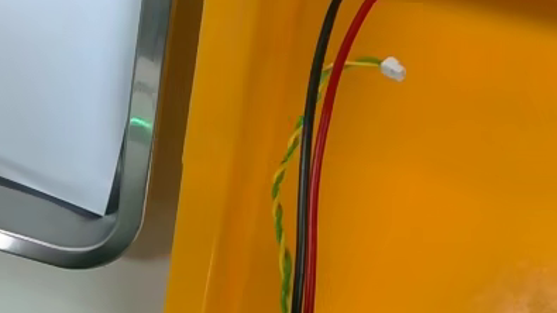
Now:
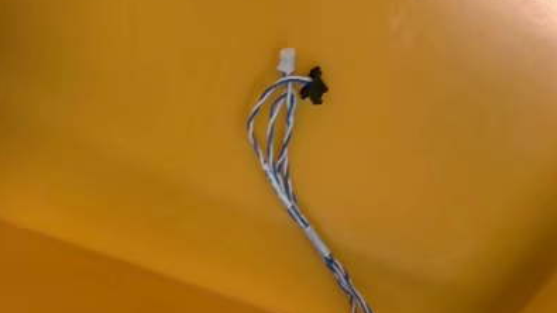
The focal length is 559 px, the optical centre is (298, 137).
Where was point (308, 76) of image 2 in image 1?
out of view
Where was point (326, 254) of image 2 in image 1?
out of view
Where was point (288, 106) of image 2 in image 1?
out of view
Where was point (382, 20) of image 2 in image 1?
out of view
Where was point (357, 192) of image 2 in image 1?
out of view
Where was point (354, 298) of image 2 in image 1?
out of view
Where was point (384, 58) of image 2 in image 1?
out of view
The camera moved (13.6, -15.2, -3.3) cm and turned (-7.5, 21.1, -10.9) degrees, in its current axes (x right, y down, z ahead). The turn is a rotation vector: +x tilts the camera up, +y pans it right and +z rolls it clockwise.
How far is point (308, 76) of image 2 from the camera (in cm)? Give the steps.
In image 1: out of view, so can't triangulate
Estimated depth ≈ 21.9 cm
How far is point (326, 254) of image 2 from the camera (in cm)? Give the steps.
In image 1: out of view, so can't triangulate
Estimated depth ≈ 25.4 cm
